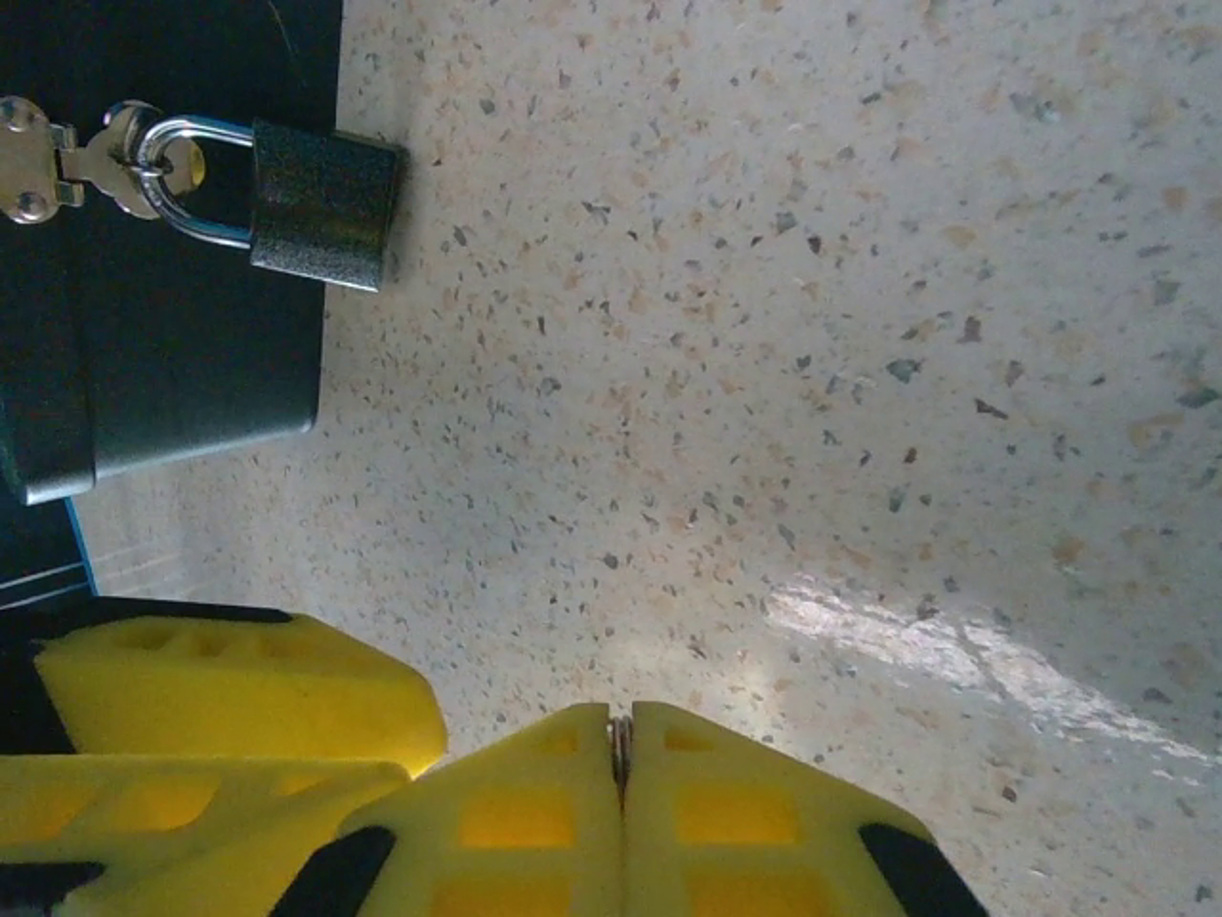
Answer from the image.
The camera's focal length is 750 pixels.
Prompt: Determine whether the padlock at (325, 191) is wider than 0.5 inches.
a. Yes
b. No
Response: a.

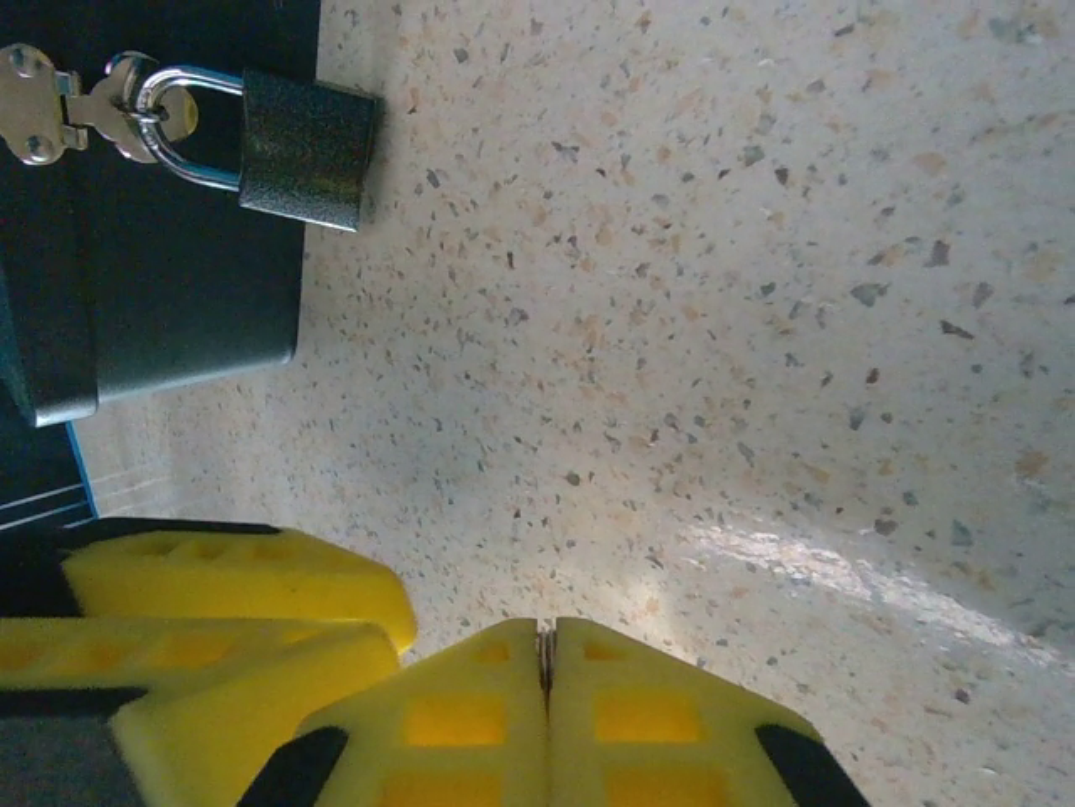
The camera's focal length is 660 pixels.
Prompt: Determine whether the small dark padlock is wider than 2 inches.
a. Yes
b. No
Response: b.

